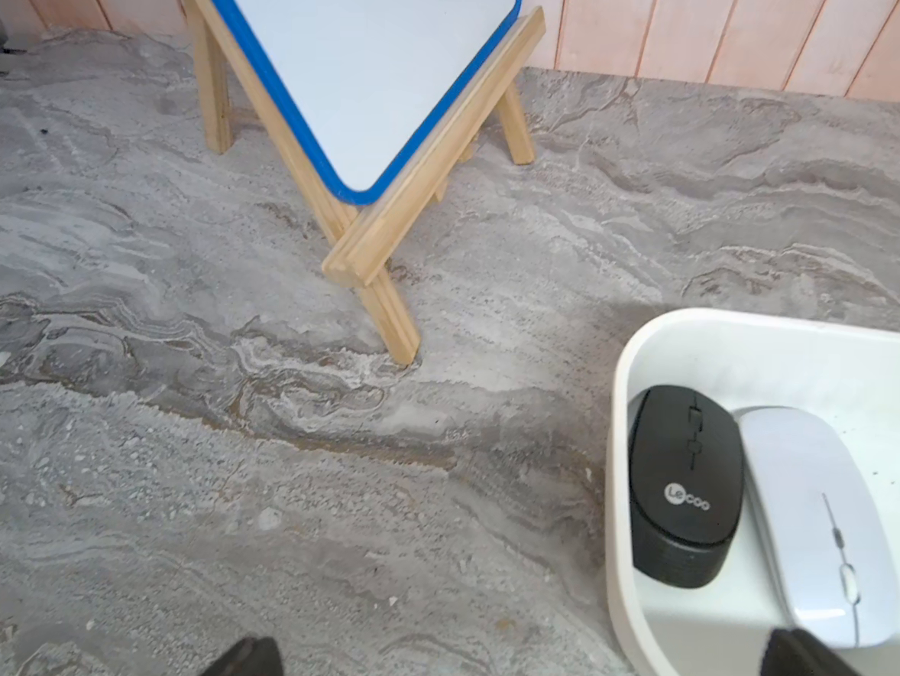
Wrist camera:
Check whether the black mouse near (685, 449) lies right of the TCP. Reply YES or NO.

YES

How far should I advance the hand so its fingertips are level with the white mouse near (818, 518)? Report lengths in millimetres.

120 mm

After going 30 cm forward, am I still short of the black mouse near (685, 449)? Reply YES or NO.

NO

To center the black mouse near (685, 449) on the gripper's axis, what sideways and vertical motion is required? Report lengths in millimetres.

78 mm right, 60 mm down

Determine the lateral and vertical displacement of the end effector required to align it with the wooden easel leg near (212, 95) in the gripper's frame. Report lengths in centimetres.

19.3 cm left, 8.1 cm up

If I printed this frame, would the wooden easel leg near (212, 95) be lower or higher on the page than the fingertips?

Higher

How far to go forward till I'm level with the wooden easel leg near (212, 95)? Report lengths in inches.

11.5 in

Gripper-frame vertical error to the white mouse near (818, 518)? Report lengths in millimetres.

83 mm down

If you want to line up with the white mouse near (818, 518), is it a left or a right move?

Right

